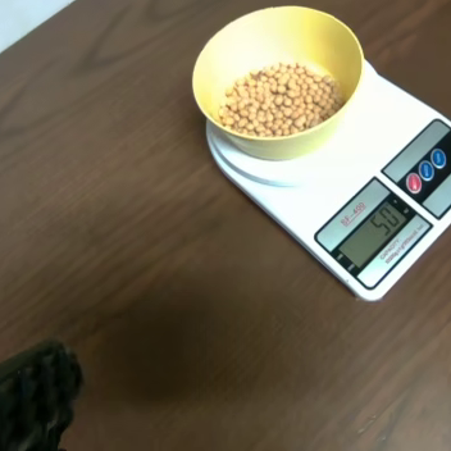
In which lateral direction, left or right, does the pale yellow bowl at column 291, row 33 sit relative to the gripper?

Right

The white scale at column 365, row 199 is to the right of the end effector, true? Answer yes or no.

Yes

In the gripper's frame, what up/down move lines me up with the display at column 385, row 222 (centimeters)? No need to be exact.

Down by 6 centimeters

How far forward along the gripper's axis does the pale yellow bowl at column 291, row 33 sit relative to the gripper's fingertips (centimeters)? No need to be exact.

28 centimeters

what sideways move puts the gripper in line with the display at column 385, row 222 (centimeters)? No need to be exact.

Right by 8 centimeters

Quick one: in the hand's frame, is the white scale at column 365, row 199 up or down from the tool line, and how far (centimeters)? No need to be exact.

Down by 5 centimeters

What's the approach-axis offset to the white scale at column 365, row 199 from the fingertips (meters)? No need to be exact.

0.21 meters

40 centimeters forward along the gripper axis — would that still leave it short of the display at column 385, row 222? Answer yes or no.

No

